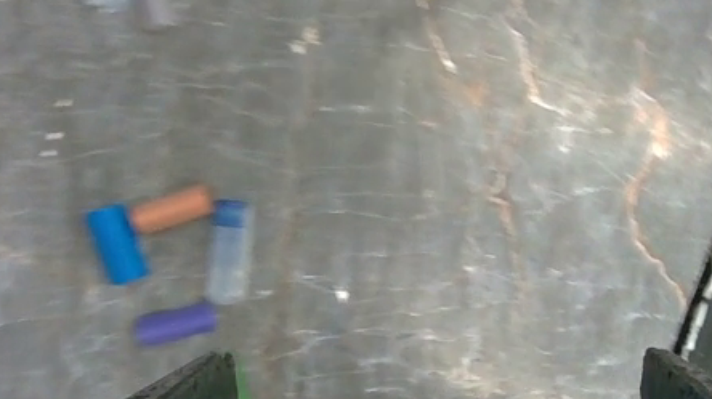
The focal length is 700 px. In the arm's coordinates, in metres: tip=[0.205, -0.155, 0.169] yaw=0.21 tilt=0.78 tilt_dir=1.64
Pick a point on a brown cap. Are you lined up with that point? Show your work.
Brown cap: pixel (162, 213)
Going straight down, the gripper lands at: (387, 283)
Gap right in the picture ≈ -0.091 m
Gap up in the picture ≈ 0.032 m
Picture right, in the arm's axes = (cos(yaw), sin(yaw)) = (cos(0.21), sin(0.21)) = (0.978, 0.208)
Picture up, in the arm's axes = (-sin(yaw), cos(yaw)) = (-0.208, 0.978)
Move = gap right * picture right + gap up * picture up = -0.091 * (0.978, 0.208) + 0.032 * (-0.208, 0.978) = (-0.096, 0.012) m
Goal = tip + move = (0.205, -0.155) + (-0.096, 0.012) = (0.109, -0.143) m
Length of the move = sqrt((-0.096)^2 + 0.012^2) = 0.097 m
Lined up (within 0.02 m)? 0.097 >= 0.02, so no
